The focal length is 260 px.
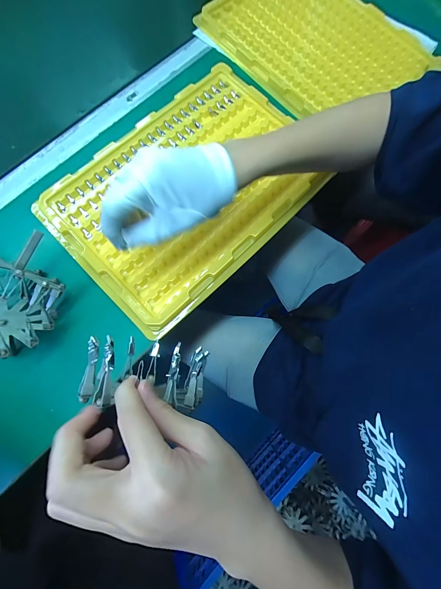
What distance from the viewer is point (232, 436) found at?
1.005 meters

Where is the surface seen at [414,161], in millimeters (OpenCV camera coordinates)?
(197, -135, 267)

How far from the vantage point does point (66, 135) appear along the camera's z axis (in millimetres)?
400

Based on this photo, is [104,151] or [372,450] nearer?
[372,450]

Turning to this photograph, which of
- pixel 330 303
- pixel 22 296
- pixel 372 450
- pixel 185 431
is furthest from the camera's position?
pixel 330 303

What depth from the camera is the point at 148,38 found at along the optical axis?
97.6cm

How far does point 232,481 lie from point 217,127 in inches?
17.20

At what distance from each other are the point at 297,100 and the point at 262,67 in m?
0.085

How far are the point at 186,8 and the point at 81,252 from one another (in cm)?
96.8

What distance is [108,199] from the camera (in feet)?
0.680

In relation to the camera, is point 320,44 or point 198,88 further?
point 320,44

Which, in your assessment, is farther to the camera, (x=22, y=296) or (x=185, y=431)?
(x=22, y=296)

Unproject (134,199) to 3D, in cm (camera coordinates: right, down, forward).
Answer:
(-6.9, -7.6, 21.1)

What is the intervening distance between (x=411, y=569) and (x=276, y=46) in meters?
0.659

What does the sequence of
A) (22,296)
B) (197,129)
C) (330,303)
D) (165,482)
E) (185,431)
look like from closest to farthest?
1. (165,482)
2. (185,431)
3. (22,296)
4. (197,129)
5. (330,303)

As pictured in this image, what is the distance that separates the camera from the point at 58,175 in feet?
1.298

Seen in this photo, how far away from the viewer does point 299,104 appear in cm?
42.2

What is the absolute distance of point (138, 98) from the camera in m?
0.421

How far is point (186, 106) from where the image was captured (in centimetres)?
40.2

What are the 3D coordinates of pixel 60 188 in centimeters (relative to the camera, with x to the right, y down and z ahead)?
(-21.8, -14.3, 35.6)

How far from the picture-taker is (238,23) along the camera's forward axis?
0.451m

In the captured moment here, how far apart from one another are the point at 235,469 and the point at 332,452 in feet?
0.668

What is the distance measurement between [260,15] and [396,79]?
255 mm
